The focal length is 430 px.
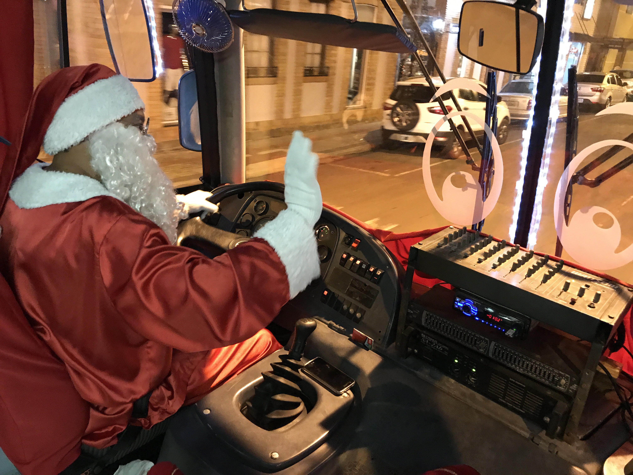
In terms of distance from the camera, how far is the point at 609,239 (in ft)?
5.30

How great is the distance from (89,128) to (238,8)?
1740 mm

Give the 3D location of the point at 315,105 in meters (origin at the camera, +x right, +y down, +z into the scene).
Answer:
(-0.02, -2.22, 7.32)

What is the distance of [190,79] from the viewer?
2.77 metres

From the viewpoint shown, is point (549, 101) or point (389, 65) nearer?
point (549, 101)

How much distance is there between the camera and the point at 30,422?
1200 mm

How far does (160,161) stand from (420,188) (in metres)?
1.59

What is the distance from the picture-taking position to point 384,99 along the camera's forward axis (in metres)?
4.30

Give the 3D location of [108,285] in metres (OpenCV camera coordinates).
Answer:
(-0.53, 0.12, 1.11)

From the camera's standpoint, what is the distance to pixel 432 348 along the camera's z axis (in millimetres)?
1537

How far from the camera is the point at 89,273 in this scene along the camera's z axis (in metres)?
1.15

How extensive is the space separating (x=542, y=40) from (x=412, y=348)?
116 cm

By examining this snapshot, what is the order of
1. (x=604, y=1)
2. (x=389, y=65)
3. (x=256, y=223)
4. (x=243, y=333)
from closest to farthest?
(x=243, y=333) < (x=604, y=1) < (x=256, y=223) < (x=389, y=65)

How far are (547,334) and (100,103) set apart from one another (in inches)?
60.9

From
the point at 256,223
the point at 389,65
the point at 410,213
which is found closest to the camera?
the point at 256,223

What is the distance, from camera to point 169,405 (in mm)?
1468

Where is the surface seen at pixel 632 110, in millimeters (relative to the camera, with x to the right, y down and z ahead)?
(1050, -423, 1439)

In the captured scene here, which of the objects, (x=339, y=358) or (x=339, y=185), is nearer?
(x=339, y=358)

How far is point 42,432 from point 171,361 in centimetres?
40

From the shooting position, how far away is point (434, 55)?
6.15 ft

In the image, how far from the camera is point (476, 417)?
1.41 metres

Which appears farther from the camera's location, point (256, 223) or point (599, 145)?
point (256, 223)

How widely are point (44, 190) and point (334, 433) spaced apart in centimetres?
114
